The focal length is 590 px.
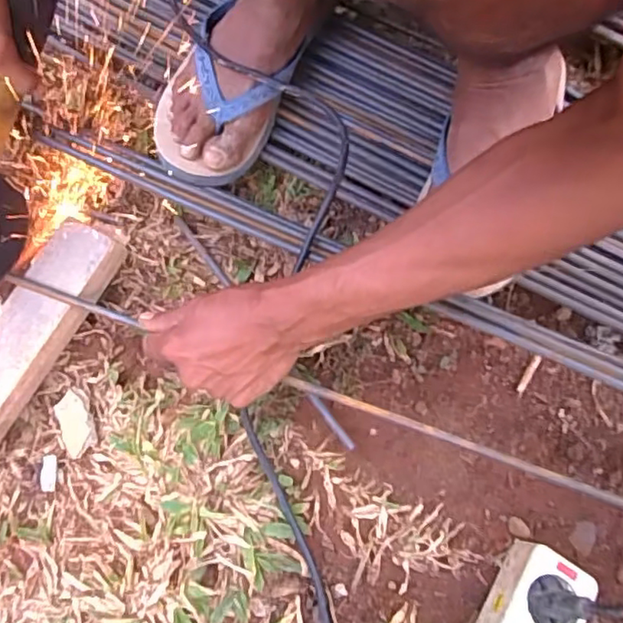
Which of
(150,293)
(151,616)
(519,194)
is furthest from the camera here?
(150,293)

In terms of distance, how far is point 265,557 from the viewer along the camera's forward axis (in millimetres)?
479

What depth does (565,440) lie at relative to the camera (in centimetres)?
49.5

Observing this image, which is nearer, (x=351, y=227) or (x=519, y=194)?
(x=519, y=194)

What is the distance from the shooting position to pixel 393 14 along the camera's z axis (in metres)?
0.657

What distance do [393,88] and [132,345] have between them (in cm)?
34.4

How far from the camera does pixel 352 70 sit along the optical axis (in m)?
0.563

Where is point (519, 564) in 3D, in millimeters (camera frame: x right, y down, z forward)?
(152, 187, 443)

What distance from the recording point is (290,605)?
0.470 m

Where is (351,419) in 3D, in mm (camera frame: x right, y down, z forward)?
(34, 94, 516)

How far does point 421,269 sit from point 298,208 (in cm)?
22.5

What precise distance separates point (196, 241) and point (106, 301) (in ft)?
0.330

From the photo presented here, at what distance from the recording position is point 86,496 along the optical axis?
0.503m

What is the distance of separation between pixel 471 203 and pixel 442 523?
0.889 feet

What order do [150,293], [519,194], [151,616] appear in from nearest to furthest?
[519,194] < [151,616] < [150,293]

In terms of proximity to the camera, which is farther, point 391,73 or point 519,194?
point 391,73

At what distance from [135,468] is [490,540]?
0.297 m

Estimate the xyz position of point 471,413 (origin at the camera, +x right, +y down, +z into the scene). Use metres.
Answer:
(0.136, 0.088, 0.513)

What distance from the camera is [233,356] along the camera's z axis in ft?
1.399

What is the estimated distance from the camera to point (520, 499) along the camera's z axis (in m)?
0.490

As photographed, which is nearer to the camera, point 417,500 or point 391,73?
point 417,500

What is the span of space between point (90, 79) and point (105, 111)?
0.107 ft

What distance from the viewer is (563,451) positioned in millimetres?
493
